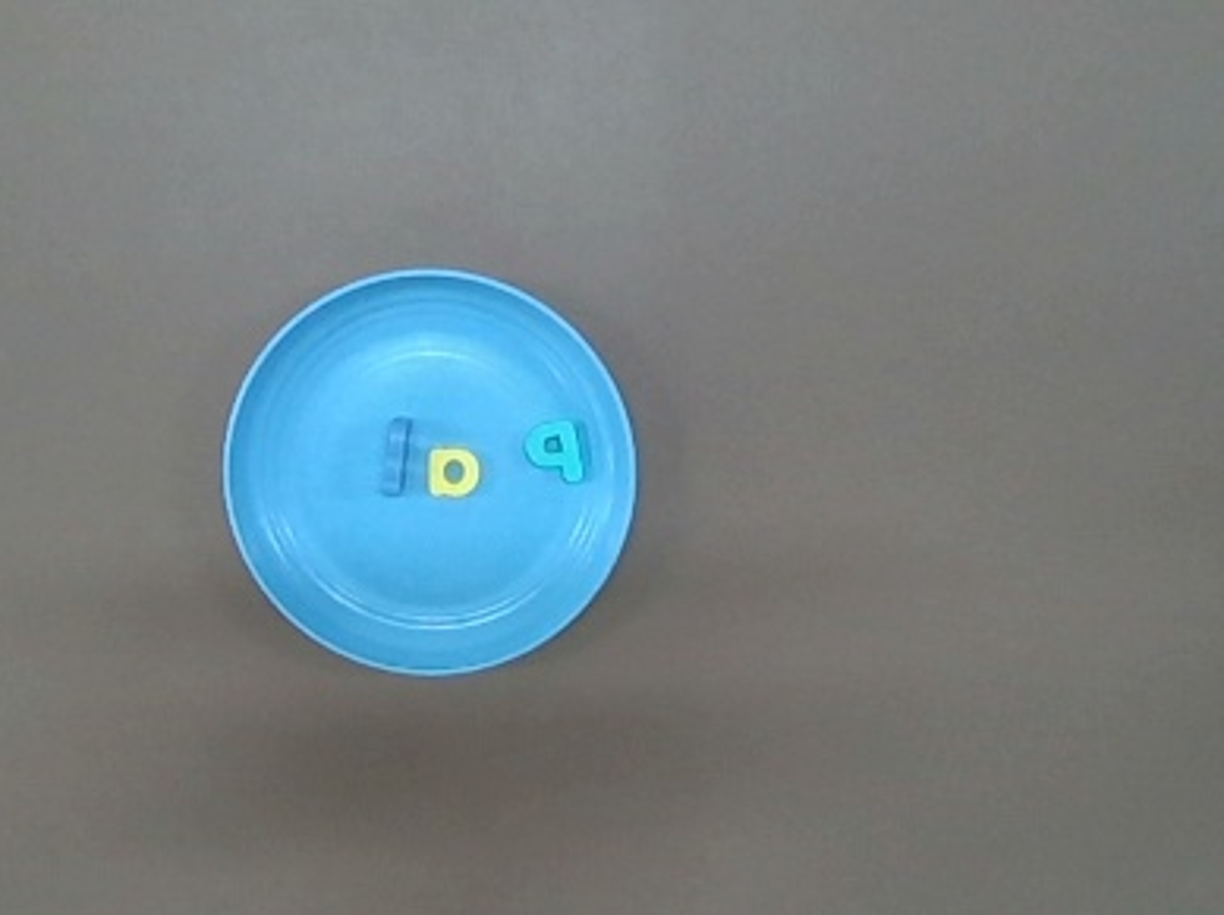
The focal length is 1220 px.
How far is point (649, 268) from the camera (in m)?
0.593
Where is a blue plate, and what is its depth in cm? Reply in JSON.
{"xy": [429, 448], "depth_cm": 60.5}
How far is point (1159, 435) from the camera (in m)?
0.608
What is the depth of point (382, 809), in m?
0.648
